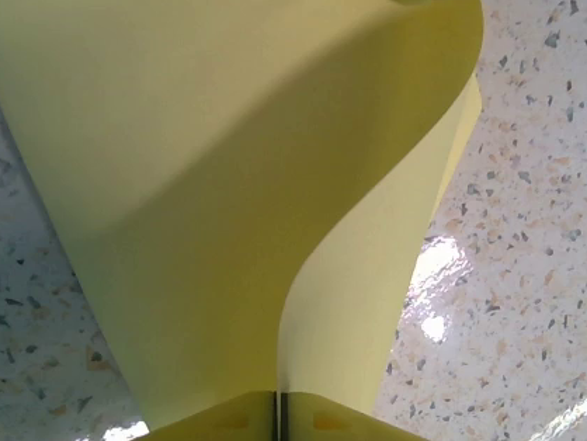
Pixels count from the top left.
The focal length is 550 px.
The distance from the camera to the spot at column 329, row 24 is eleven centimetres.
Measured from the camera, the closer of the spot at column 41, row 385 and the spot at column 445, row 236 is the spot at column 41, row 385.
Straight-line distance, the spot at column 152, row 205 to the spot at column 41, row 385: four centimetres.
